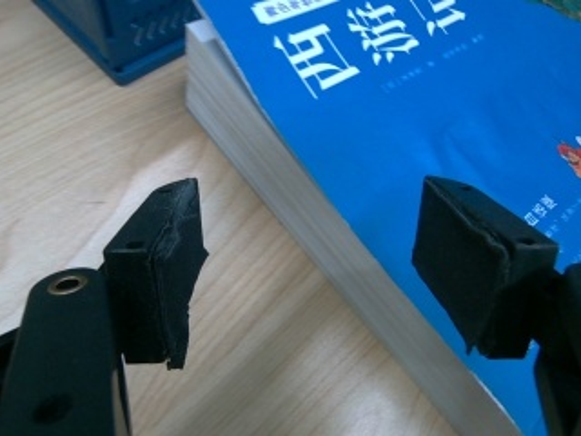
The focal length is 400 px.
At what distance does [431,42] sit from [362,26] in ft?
0.102

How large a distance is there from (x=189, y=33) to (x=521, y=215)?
0.442 feet

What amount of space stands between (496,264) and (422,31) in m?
0.123

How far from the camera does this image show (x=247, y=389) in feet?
0.427

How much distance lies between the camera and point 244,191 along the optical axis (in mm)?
164

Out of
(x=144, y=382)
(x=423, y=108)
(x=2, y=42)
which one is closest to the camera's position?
(x=144, y=382)

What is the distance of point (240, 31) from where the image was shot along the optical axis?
0.432ft

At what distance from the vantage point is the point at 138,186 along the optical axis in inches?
6.13

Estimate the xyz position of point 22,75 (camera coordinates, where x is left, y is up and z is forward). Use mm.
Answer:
(117, 62, 168)

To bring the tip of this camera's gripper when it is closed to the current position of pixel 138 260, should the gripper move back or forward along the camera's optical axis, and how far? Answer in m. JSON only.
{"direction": "back", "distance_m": 0.037}

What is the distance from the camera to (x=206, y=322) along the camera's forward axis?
138mm

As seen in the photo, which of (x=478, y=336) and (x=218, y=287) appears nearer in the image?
(x=478, y=336)

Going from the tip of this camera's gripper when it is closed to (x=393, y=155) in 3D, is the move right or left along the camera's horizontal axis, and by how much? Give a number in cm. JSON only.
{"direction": "right", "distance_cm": 3.3}

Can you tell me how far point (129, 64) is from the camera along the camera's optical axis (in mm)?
172

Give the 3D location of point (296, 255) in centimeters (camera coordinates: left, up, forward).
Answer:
(-0.2, -1.5, 15.6)

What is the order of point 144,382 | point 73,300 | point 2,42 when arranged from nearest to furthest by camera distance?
point 73,300, point 144,382, point 2,42

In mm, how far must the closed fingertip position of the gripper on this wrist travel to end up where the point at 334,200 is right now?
19

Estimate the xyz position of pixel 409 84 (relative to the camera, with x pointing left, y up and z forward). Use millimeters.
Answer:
(-45, 51, 150)

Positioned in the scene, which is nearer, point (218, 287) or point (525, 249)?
point (525, 249)

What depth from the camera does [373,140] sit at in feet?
0.445

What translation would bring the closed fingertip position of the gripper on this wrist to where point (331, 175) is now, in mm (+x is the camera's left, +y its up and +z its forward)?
(-10, 9, 19)

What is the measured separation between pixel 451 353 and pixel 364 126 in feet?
0.253

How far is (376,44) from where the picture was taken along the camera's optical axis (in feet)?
0.495

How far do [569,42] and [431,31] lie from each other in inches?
3.03

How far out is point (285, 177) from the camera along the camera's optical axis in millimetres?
138

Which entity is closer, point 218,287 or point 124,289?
point 124,289
